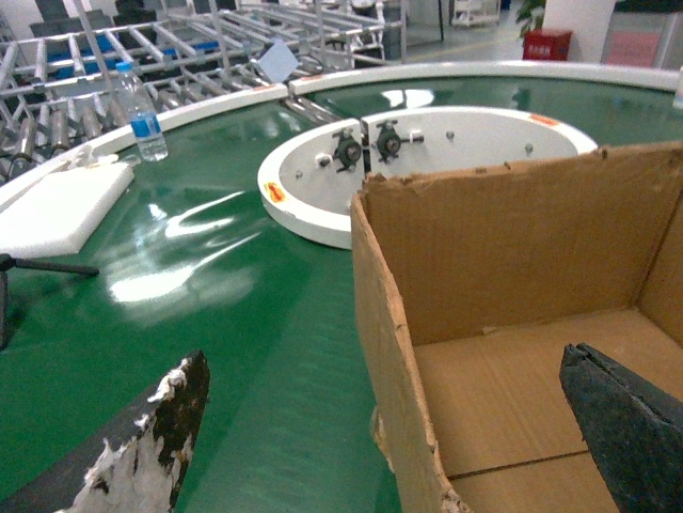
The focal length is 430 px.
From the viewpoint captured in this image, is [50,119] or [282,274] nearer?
[282,274]

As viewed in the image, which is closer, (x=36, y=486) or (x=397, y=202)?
(x=36, y=486)

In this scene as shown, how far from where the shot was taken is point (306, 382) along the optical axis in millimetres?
435

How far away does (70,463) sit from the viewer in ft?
0.210

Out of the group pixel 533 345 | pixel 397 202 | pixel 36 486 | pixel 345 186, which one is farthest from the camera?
pixel 345 186

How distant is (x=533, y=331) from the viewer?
45.7 cm

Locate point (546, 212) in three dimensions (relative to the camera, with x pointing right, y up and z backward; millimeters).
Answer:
(175, 49, -383)

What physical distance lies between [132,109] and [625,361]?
1.030 meters

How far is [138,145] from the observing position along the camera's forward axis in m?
1.100

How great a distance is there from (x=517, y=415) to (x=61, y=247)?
0.704 m

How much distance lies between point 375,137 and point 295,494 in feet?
2.690

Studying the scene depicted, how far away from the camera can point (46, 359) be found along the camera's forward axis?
504 millimetres

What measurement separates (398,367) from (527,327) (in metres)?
0.294

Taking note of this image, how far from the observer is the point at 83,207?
2.510 feet

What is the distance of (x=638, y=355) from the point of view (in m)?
0.421

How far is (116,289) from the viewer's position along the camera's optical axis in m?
0.608

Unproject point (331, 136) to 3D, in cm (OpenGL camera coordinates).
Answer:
(-4.4, 29.3, -96.5)

